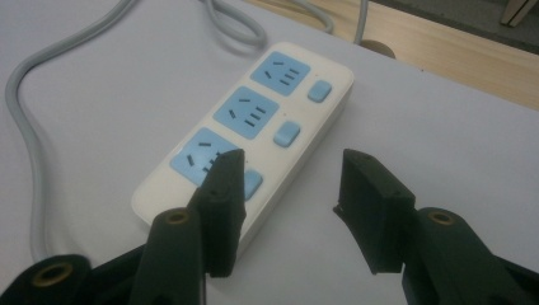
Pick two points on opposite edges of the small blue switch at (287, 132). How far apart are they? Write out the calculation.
Actual size ≈ 1.8 cm
Edge pixels: (278, 144), (295, 123)
Size in the image = √((295 - 278)² + (144 - 123)²) = 27 px
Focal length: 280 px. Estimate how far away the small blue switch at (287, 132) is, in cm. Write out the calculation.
Depth = focal length × actual size / size in the image = 280 × 1.8 / 27 = 18.7 cm
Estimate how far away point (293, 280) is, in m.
0.165
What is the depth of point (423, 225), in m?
0.066
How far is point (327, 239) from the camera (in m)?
0.175
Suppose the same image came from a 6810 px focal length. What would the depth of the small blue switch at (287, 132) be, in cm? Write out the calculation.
Depth = focal length × actual size / size in the image = 6810 × 1.8 / 27 = 454.0 cm
